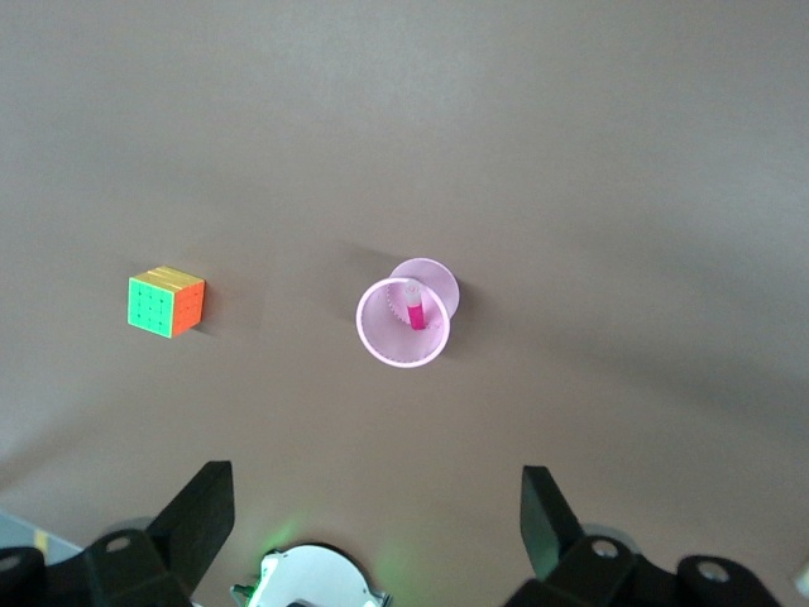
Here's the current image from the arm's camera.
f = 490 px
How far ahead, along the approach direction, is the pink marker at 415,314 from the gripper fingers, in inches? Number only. 13.4
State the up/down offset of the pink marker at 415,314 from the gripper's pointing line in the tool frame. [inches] 1.1 up
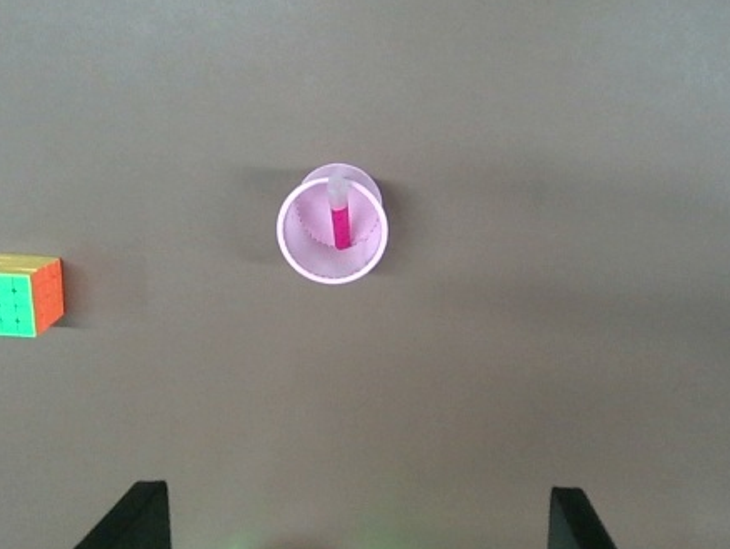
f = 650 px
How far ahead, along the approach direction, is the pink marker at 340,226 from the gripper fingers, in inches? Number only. 16.4
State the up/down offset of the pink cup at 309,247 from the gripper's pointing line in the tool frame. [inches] 2.1 up
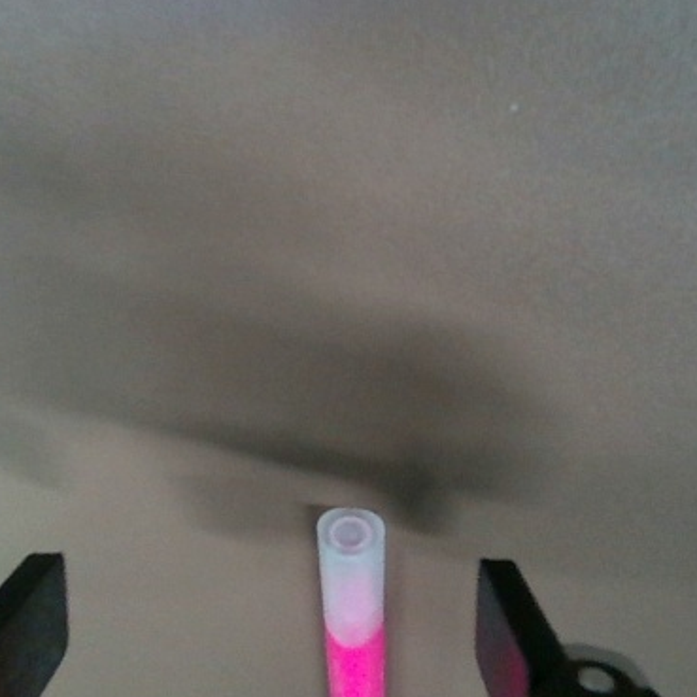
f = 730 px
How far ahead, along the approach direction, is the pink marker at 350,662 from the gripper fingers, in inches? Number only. 1.2
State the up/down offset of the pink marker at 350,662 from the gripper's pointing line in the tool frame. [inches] 1.2 down
